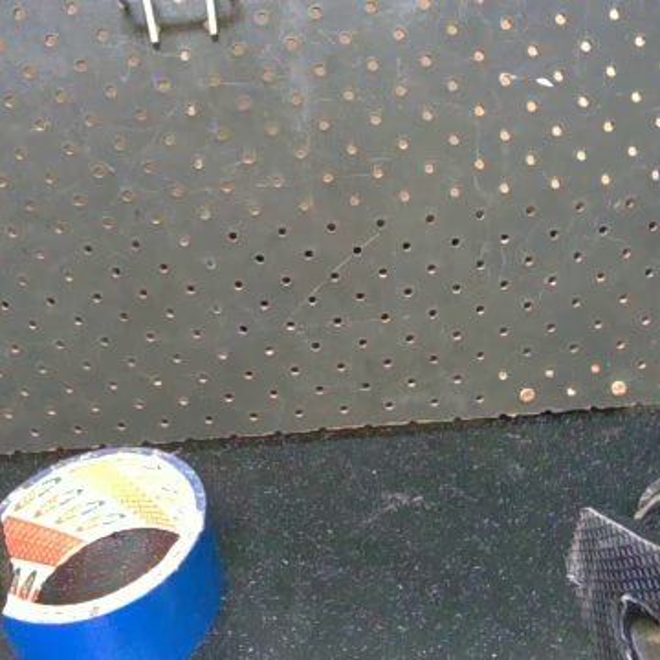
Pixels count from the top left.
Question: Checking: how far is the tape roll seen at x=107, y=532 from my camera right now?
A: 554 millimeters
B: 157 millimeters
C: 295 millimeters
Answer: C

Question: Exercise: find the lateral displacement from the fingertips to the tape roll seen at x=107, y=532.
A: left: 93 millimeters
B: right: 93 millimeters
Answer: A

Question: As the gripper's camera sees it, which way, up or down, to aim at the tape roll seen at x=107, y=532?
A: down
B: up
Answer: A

